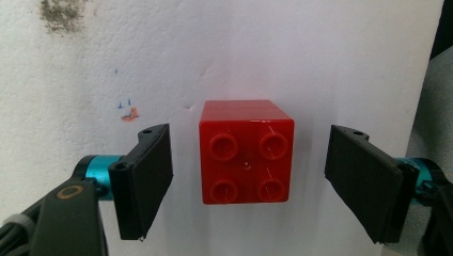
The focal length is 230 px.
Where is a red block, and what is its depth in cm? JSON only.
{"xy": [246, 153], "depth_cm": 7.7}
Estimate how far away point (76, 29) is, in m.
0.099
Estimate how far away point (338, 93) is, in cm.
11.0
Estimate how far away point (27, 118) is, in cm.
11.0
